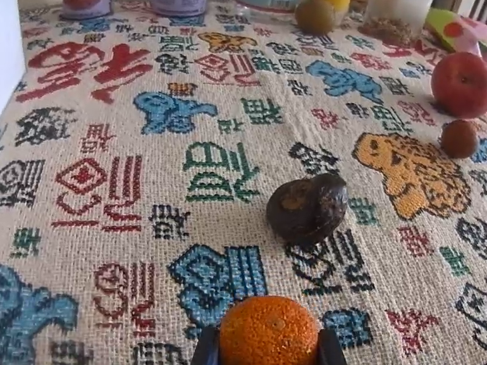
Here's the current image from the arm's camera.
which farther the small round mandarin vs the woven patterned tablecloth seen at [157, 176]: the woven patterned tablecloth
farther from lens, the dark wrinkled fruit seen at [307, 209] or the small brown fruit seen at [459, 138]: the small brown fruit
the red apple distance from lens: 312 mm
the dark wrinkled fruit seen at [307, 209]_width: 42 mm
